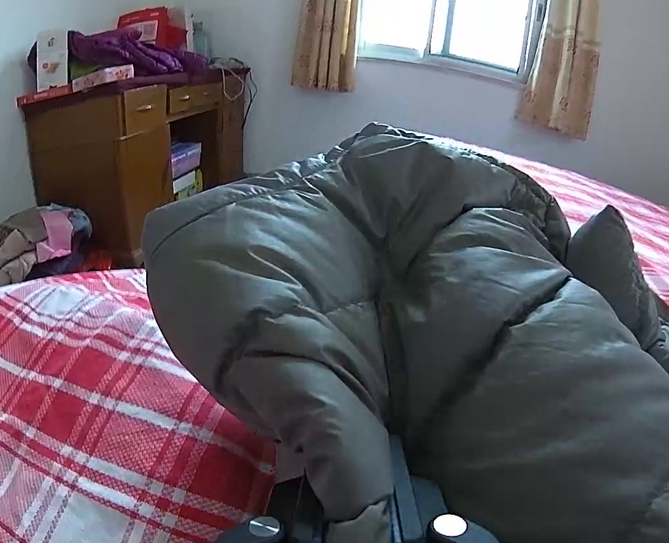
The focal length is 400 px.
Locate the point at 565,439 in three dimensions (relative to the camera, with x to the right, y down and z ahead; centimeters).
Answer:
(6.3, 4.3, 9.0)

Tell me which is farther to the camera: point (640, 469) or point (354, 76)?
point (354, 76)

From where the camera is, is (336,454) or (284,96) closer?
(336,454)

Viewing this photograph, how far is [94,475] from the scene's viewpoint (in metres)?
0.168

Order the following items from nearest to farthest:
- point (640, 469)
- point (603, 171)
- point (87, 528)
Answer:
point (640, 469) → point (87, 528) → point (603, 171)

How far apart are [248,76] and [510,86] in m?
1.419

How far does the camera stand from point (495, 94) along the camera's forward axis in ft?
6.298

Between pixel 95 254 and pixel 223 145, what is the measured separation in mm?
904

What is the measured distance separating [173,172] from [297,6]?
115.1 cm

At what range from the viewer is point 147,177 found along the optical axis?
4.675 ft

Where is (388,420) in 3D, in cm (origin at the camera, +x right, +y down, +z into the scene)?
(1.6, 4.4, 11.4)

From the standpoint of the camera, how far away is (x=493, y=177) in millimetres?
183

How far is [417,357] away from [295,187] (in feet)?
0.296

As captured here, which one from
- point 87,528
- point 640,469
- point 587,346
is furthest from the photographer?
point 87,528

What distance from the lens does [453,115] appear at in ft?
6.605

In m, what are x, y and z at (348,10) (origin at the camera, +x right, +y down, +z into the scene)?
(0.052, -1.372, 1.787)

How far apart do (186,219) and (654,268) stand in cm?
72.5

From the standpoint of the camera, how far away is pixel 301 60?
1.950 m

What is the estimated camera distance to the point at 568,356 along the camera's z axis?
104 millimetres

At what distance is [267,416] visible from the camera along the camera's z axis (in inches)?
4.02

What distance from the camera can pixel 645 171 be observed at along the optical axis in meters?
1.784

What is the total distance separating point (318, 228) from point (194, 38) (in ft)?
7.627

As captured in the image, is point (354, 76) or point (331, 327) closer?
point (331, 327)
